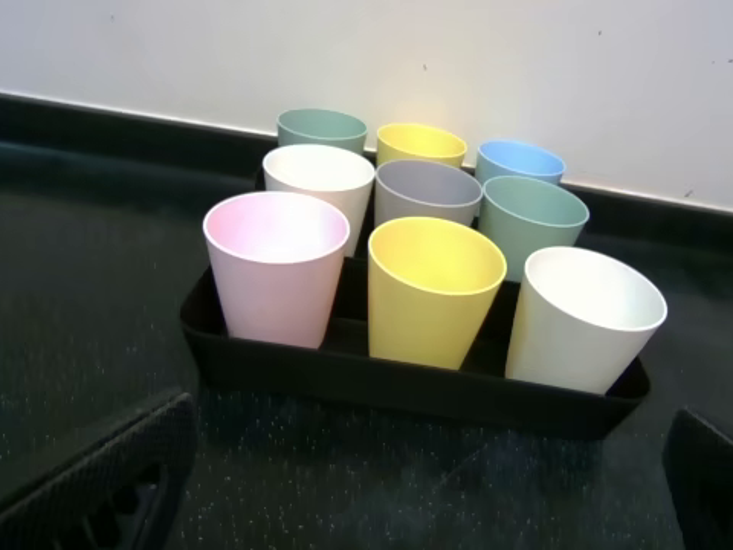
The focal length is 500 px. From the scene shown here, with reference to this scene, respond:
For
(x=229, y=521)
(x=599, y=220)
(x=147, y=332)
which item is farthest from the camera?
(x=599, y=220)

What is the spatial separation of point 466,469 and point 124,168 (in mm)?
441

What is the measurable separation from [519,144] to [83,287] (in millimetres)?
385

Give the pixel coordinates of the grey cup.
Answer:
[428, 199]

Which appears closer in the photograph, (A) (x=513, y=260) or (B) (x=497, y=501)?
(B) (x=497, y=501)

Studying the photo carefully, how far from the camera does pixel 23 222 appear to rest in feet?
1.361

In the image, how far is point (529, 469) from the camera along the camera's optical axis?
26.9 cm

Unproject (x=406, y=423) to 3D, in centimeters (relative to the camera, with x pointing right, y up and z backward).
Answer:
(2.4, -8.7, -28.7)

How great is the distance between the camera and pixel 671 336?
1.266 ft

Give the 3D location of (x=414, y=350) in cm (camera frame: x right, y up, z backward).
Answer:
(2.8, -4.3, -27.9)

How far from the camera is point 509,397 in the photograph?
276 millimetres

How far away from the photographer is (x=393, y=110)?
50.2 centimetres

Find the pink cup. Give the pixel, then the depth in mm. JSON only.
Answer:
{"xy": [277, 263], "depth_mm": 253}

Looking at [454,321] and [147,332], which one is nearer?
[454,321]

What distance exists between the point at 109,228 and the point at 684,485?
1.431ft

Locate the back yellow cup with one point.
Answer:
(422, 145)

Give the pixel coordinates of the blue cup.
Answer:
(519, 161)

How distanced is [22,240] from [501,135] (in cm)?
43.2

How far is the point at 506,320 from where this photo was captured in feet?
1.131

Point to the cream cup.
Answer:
(321, 181)

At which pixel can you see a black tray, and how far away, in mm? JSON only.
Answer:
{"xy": [416, 393], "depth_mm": 281}

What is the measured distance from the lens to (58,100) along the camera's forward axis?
526 mm

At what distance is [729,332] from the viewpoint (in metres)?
0.402
